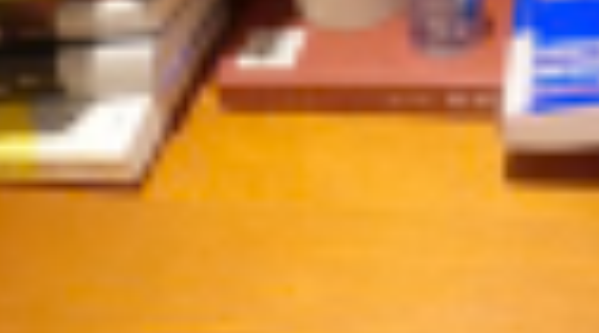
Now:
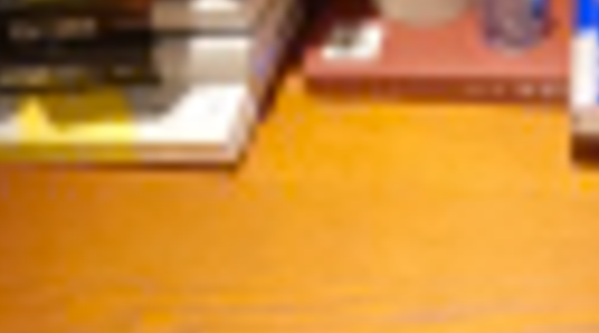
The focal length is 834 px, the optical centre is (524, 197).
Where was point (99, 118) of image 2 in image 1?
[4, 133]
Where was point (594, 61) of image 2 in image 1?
[529, 63]
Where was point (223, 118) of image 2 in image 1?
[125, 132]
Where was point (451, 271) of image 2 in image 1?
[363, 303]
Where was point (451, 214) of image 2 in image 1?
[367, 238]
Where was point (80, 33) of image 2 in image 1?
out of view
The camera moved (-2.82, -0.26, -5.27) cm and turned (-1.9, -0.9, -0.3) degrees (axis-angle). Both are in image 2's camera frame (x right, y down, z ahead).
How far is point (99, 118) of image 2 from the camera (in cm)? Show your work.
Same point in image 1: (4, 133)
Lens distortion: too large to triangulate
Depth by eye ≈ 44.6 cm
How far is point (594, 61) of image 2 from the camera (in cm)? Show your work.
Same point in image 1: (529, 63)
Lens distortion: small
Corrected for the turn = (529, 63) rotated by (1.9, 0.9, 0.3) degrees = (543, 34)
Parallax in x = 543 − 594 = -51 px
Pixels from centre = 543 − 524 = 19 px
Depth = (focal length × move right − pixels from centre × move ahead) / parallax = (834 × (-2.82) − 19 × (-5.27)) / (-51) = (-2351.88 − (-100.13)) / (-51) = -2251.75 / (-51) = 44.2 cm
